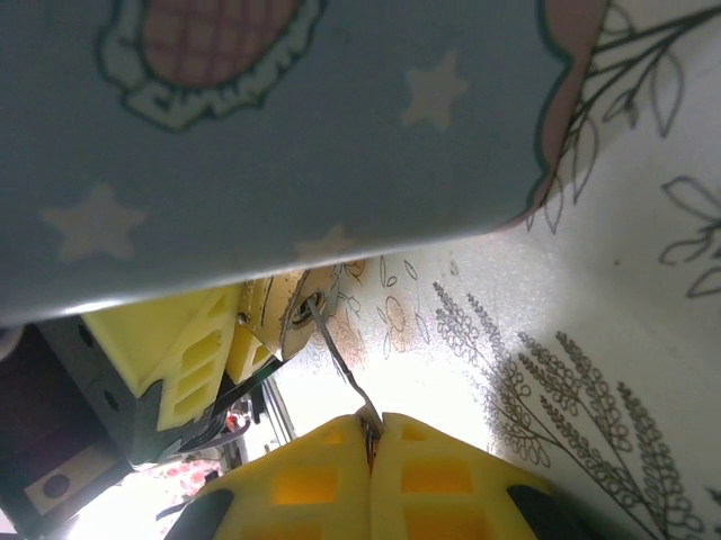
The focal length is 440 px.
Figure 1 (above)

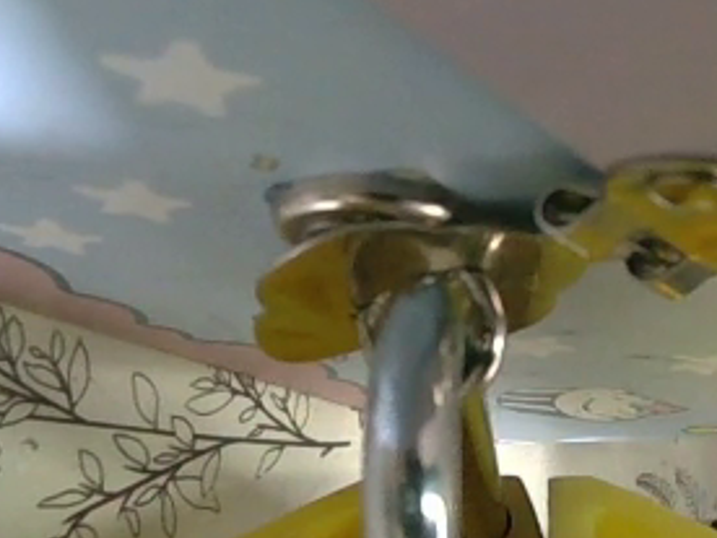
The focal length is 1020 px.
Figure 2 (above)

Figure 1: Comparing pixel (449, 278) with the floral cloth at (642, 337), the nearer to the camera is the floral cloth at (642, 337).
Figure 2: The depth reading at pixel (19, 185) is 6.9 cm.
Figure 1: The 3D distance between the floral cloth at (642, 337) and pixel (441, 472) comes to 4.0 cm.
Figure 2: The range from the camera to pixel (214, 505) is 10.6 cm.
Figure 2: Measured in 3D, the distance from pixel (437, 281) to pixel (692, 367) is 5.3 cm.
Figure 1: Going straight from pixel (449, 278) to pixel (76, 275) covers 5.7 cm.
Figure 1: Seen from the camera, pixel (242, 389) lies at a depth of 14.7 cm.
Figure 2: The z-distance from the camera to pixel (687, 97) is 5.0 cm.
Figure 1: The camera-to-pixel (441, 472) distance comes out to 7.2 cm.
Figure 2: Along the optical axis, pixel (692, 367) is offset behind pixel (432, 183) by 4.5 cm.
